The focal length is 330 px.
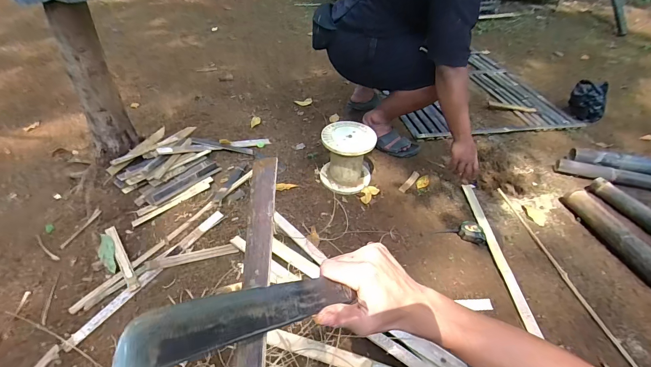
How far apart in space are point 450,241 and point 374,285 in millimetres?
849

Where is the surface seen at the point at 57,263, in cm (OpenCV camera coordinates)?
(-78.3, 23.2, 96.9)

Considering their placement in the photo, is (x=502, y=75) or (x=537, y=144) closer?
(x=537, y=144)

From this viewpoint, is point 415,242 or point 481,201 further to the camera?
point 481,201

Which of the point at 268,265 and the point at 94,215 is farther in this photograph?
the point at 94,215

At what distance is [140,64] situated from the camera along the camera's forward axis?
7.315ft

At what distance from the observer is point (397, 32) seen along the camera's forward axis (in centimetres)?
120.3

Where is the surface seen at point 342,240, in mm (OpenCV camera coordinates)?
(56, 187, 1096)

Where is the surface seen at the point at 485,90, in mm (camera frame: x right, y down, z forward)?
(1040, -601, 2156)

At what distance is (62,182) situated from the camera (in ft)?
3.912

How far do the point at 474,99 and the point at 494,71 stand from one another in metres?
0.526

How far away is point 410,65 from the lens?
48.98 inches

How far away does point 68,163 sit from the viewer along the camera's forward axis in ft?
4.108

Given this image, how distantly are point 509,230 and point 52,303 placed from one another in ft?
4.608

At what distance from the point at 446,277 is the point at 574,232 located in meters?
0.560

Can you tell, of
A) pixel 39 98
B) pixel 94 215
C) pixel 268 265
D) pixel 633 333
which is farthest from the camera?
pixel 39 98

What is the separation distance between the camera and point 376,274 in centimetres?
34.3

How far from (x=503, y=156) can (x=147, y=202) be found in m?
1.502

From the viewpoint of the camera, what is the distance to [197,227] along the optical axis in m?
1.018

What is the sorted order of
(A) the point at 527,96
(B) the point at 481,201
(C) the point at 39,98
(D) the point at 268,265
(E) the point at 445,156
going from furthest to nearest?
(A) the point at 527,96, (C) the point at 39,98, (E) the point at 445,156, (B) the point at 481,201, (D) the point at 268,265

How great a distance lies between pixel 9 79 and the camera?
2044 millimetres

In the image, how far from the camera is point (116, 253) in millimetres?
957

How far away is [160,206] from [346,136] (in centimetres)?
67.2
